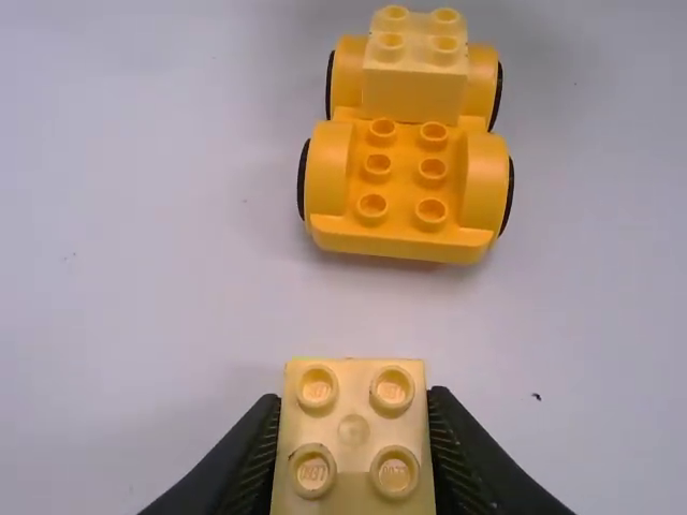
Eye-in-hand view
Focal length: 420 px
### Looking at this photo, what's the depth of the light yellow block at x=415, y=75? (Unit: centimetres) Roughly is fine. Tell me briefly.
Looks like 12 cm.

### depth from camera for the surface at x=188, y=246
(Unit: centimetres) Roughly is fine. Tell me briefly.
14 cm from the camera.

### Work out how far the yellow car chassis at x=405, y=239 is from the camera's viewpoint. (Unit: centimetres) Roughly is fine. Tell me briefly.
Roughly 11 cm from the viewpoint.

